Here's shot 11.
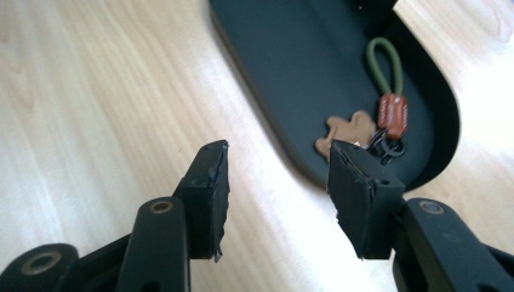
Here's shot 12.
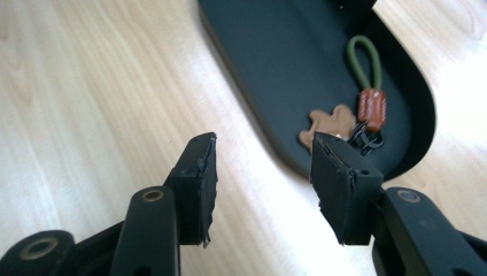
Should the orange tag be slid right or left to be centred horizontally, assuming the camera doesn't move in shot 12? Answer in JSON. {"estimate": "left"}
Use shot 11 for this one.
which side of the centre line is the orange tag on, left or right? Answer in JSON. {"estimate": "right"}
